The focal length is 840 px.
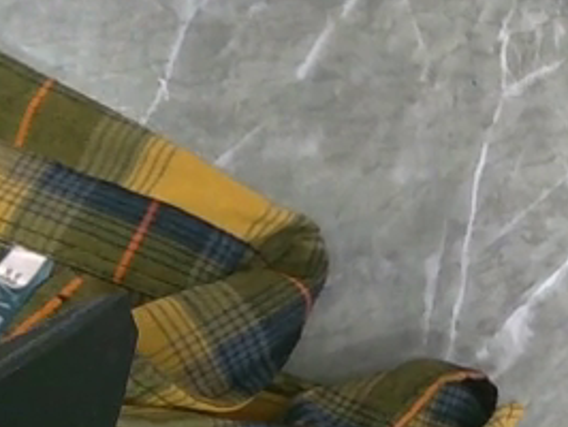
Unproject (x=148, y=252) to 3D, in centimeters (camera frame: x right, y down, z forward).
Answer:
(-4.1, 1.2, 26.8)

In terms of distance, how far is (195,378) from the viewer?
0.833 feet

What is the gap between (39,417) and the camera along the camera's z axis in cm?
11.8

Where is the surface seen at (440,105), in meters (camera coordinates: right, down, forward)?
(0.061, -0.042, 0.321)

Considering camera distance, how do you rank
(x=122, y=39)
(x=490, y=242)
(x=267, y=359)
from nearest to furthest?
(x=267, y=359)
(x=122, y=39)
(x=490, y=242)

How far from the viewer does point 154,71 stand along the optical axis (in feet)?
0.986

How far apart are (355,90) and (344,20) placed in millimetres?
27

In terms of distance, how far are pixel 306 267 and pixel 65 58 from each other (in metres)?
0.108

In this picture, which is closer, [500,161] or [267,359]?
[267,359]

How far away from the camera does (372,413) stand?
277 mm

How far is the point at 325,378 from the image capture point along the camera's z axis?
1.020 feet

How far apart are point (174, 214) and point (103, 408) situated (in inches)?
5.28

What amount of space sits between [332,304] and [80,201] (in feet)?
0.321

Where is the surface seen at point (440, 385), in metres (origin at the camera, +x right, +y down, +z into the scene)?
(0.054, 0.059, 0.284)

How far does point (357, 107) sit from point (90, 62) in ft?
0.313

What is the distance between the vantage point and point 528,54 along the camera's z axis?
329 mm

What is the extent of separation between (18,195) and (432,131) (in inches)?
5.88

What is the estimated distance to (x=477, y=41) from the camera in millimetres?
324

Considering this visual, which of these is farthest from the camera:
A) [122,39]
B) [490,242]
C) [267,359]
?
[490,242]

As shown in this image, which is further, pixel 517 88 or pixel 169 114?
pixel 517 88

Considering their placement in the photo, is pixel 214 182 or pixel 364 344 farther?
pixel 364 344

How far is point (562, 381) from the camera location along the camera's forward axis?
0.330 meters

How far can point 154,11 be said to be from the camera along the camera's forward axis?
0.987ft
